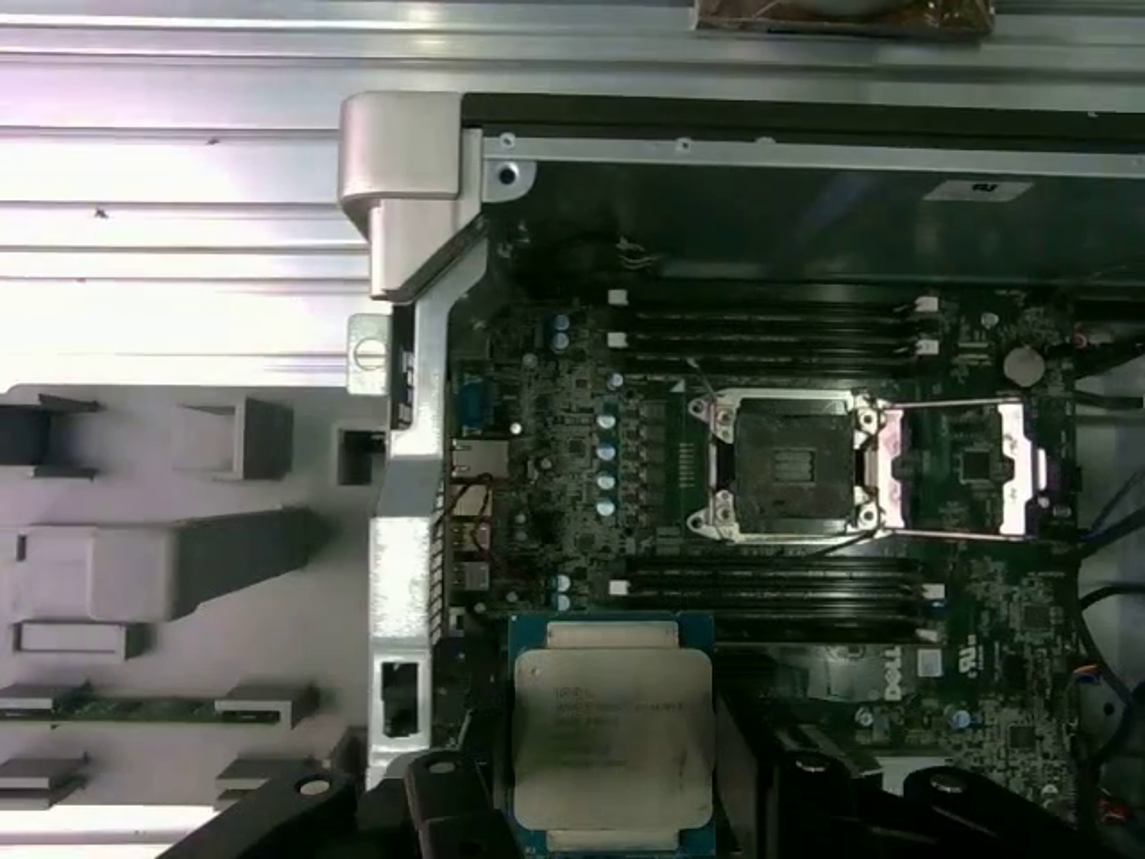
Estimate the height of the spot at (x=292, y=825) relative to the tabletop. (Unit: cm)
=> 26.1cm
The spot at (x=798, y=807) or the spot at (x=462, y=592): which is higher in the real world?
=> The spot at (x=798, y=807)
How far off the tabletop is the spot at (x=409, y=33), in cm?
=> 0.0cm
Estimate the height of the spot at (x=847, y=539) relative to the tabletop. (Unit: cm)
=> 1.5cm
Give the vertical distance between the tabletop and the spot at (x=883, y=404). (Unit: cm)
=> 1.7cm
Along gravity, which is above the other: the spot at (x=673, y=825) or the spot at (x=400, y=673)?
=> The spot at (x=673, y=825)
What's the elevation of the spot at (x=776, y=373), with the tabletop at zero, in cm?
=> 1.7cm
